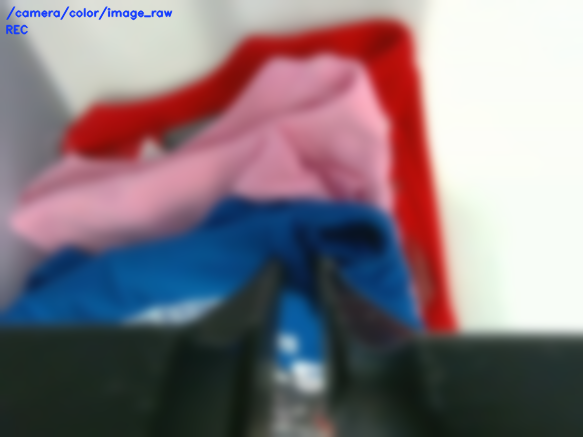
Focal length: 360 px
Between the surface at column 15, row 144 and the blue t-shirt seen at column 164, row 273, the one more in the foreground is the blue t-shirt seen at column 164, row 273.
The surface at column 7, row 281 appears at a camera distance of 23.2 centimeters.
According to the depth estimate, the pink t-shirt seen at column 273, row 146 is 14.8 centimeters from the camera.
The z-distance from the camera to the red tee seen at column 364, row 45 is 15.4 centimeters.
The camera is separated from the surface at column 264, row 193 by 14.4 centimeters.
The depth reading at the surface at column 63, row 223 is 21.3 centimeters.
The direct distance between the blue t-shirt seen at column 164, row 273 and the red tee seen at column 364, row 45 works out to 14.1 centimeters.
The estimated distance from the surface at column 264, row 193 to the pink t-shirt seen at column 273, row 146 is 2.1 centimeters.
